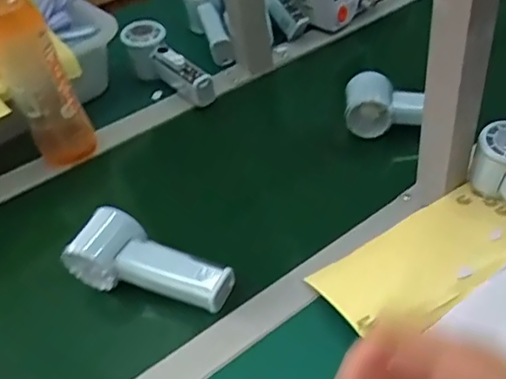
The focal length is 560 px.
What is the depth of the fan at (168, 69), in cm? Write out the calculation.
Endpoints: (126, 25), (205, 107)
True size ~ 15.0 cm
Size in the image = sqrt((205 - 126)**2 + (107 - 25)**2) = 114 px
Distance from the camera = focal length * true size / size in the image = 560 * 15.0 / 114 = 73.7 cm
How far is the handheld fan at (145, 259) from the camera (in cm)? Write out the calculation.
Endpoints: (78, 233), (220, 309)
True size ~ 14.9 cm
Size in the image = sqrt((220 - 78)**2 + (309 - 233)**2) = 161 px
Distance from the camera = focal length * true size / size in the image = 560 * 14.9 / 161 = 51.8 cm
